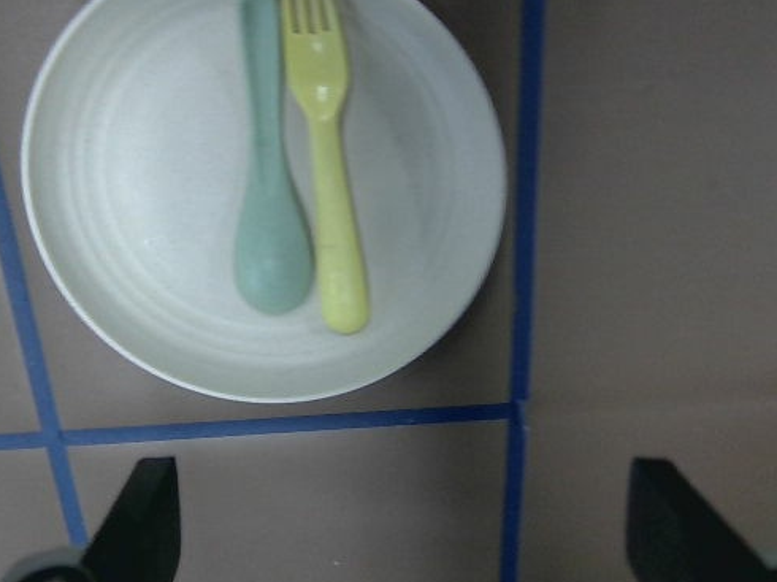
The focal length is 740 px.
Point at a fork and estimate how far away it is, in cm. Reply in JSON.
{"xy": [316, 62], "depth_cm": 29.1}
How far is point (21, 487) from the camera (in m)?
0.380
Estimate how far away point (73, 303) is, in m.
0.314
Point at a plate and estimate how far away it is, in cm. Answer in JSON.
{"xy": [137, 134], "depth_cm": 31.5}
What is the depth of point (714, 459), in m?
0.393
